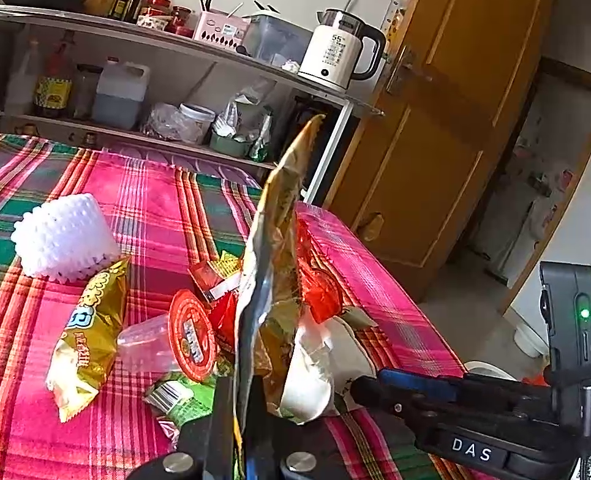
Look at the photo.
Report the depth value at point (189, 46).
83.4 cm

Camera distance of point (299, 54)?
110.6 cm

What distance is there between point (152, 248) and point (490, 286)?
326.9 cm

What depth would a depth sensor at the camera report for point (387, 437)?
21.7 cm

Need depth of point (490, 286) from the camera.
298.1 cm

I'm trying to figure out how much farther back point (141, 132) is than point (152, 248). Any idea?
80.0 cm

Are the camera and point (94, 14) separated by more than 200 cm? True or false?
false

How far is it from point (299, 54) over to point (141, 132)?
56.2 cm

